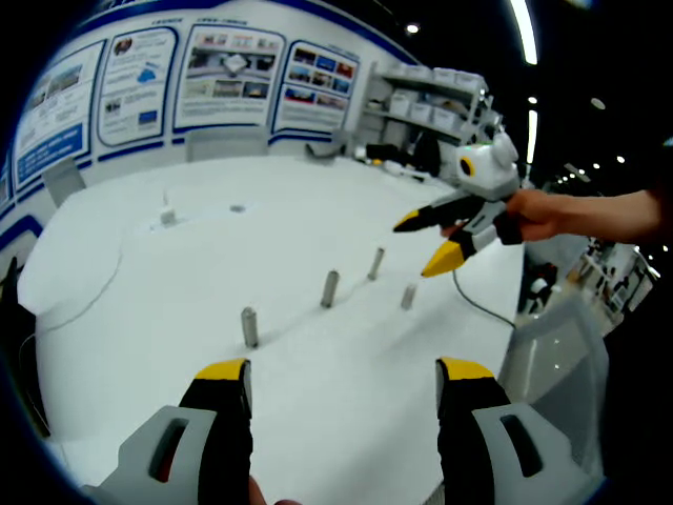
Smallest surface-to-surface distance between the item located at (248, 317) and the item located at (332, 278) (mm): 102
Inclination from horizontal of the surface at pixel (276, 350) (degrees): 0
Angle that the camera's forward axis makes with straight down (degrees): 57
